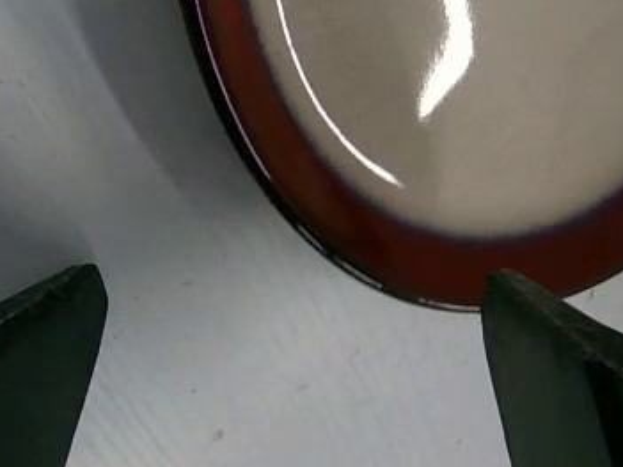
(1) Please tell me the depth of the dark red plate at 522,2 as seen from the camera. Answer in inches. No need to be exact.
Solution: About 7 inches
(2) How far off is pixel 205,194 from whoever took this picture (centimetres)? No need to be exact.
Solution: About 16 centimetres
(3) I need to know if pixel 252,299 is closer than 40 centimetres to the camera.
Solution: Yes
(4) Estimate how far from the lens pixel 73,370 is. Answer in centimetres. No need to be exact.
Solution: About 14 centimetres
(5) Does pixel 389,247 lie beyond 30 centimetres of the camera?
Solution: No
